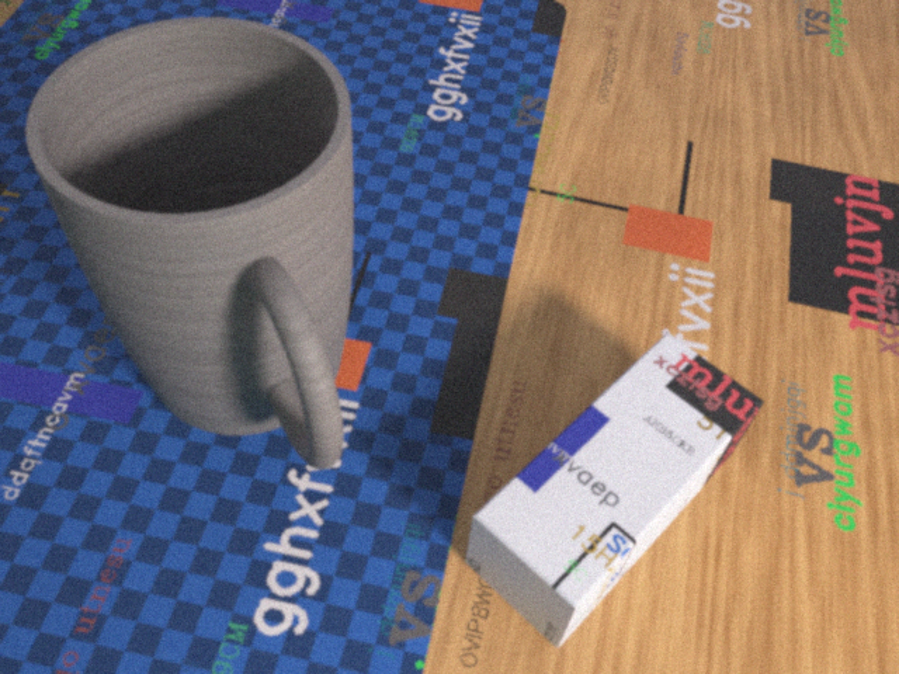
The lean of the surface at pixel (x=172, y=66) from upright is 0 deg.
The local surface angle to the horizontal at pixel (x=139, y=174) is 87 deg.
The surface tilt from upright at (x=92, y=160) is 1 deg.
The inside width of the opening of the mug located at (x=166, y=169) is 8 cm.
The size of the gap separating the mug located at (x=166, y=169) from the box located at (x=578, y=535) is 4 cm.
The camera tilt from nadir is 37 deg.
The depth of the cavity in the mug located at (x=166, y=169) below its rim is 11 cm.
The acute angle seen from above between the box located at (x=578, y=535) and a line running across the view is 46 deg.
